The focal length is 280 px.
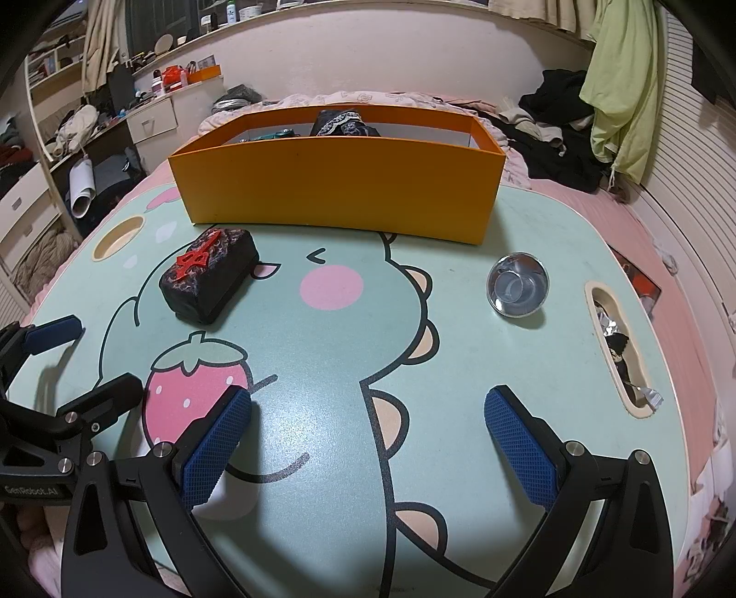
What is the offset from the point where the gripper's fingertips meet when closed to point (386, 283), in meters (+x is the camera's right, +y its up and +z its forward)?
(0.011, 0.051, 0.028)

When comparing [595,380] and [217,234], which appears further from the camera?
[217,234]

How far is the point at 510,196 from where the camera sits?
0.23 m

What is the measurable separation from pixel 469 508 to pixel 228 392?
0.335ft

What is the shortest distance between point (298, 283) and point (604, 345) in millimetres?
187

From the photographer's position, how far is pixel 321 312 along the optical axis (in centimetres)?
14.4

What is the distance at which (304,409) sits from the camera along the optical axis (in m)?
0.11

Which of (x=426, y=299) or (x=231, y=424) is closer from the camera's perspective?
(x=231, y=424)

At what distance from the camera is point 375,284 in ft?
0.51

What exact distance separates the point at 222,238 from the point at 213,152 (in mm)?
65

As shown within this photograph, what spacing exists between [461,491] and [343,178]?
0.17 meters

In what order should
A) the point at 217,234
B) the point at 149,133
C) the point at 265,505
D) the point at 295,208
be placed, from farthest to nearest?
1. the point at 149,133
2. the point at 295,208
3. the point at 217,234
4. the point at 265,505

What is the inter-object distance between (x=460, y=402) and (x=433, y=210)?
0.11m

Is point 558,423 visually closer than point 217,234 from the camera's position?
Yes

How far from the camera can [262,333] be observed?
0.447 feet

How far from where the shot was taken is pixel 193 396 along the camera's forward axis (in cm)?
11.2

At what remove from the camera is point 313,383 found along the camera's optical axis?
0.12 metres

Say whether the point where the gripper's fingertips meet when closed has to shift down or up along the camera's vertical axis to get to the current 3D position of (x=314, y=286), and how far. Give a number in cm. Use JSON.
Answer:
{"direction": "up", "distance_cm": 4.9}

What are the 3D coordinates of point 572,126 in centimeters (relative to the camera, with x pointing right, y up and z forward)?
(78.6, 69.2, 68.5)

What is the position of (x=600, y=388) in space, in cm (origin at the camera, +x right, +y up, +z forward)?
(12.5, -4.2, 10.8)

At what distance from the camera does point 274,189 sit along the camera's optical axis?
6.60 inches

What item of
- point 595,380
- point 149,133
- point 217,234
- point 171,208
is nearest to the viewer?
point 595,380

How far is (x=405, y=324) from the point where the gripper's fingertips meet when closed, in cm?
3.6

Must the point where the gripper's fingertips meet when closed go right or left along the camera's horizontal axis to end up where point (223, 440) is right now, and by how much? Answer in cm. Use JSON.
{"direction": "left", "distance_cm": 4.9}

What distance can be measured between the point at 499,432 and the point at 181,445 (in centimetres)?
10.9

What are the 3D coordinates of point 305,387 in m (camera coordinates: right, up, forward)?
(-0.026, -0.033, 0.118)

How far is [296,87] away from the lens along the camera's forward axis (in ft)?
3.41
